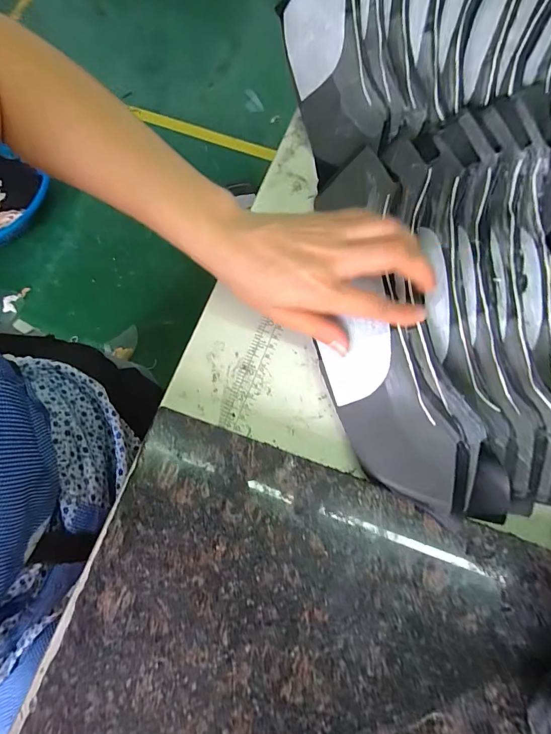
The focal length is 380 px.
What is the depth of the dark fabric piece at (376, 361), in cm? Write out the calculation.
Edge pixels: (357, 155), (446, 514)
Physical span ≈ 31.0 cm
Span in pixels = √((446 − 357)² + (514 − 155)²) = 370 px
Distance from the camera = focal length × physical span / span in pixels = 380 × 31.0 / 370 = 31.8 cm
